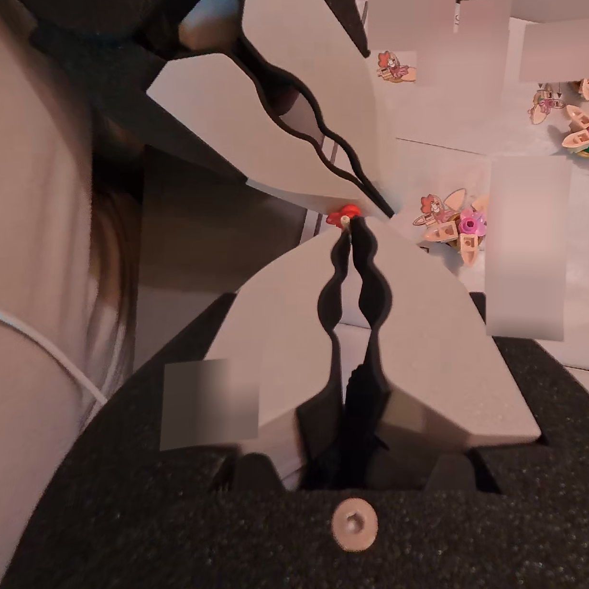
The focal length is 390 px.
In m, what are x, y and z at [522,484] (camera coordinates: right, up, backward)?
(0.035, -0.028, -0.055)

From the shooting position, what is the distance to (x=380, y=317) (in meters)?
0.089

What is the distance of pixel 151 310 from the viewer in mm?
188

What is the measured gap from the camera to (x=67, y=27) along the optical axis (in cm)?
11.6

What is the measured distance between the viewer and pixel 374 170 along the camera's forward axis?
131mm

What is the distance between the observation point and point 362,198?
0.446ft

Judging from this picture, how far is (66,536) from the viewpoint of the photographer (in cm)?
6.1

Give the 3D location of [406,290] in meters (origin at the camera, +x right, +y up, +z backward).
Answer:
(0.029, 0.002, -0.092)

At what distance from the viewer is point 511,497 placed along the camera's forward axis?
0.054 m

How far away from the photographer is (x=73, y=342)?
155 mm

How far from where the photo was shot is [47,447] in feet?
0.472
